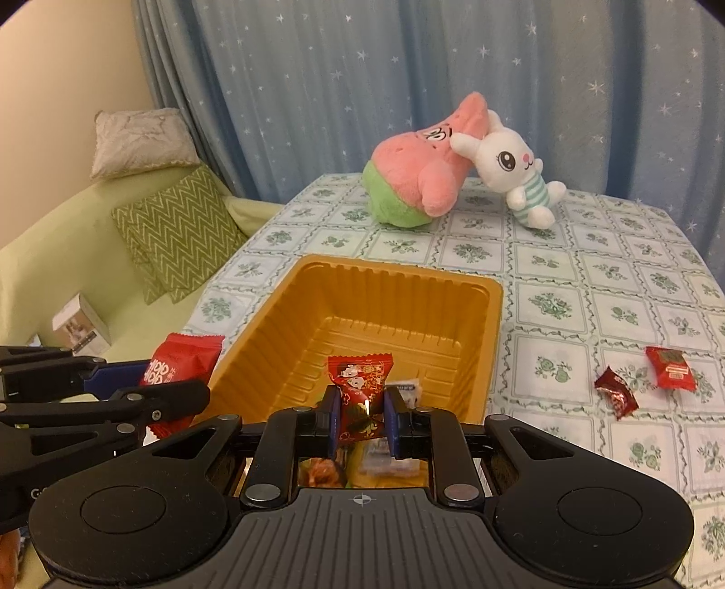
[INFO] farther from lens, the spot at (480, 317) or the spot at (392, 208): The spot at (392, 208)
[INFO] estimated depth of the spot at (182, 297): 102.2 cm
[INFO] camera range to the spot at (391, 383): 28.4 cm
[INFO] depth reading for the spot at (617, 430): 22.3 cm
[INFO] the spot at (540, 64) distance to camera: 47.9 cm
